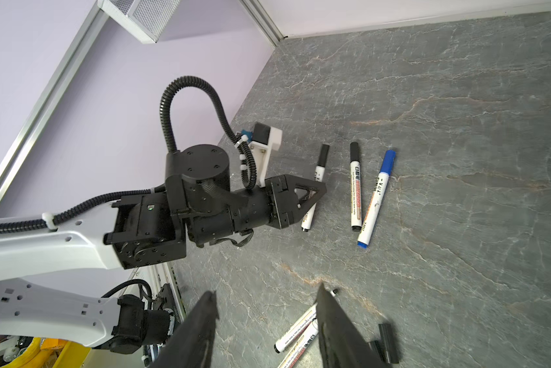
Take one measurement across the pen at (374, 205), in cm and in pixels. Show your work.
True size ~ 13.9 cm
Edge pixels: (361, 247), (392, 150)
Apparent size = sqrt((392 - 361)**2 + (247 - 150)**2) = 102 px
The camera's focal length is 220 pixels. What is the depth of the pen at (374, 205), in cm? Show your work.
Depth = focal length * true size / apparent size = 220 * 13.9 / 102 = 30.0 cm
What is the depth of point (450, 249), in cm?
24.7
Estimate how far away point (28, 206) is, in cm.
54.0
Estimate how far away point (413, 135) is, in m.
0.32
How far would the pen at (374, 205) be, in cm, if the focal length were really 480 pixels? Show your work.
Depth = focal length * true size / apparent size = 480 * 13.9 / 102 = 65.4 cm
